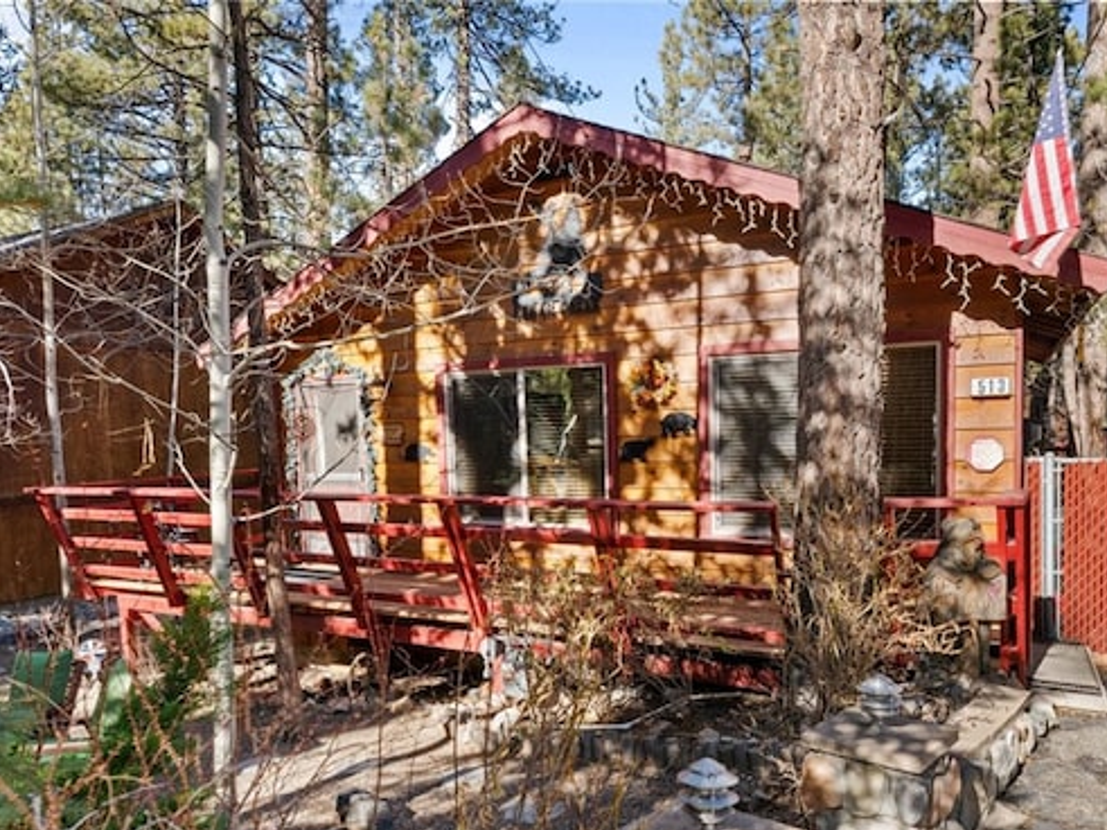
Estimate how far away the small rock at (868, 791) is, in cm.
383.6
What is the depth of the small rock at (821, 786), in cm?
396.3
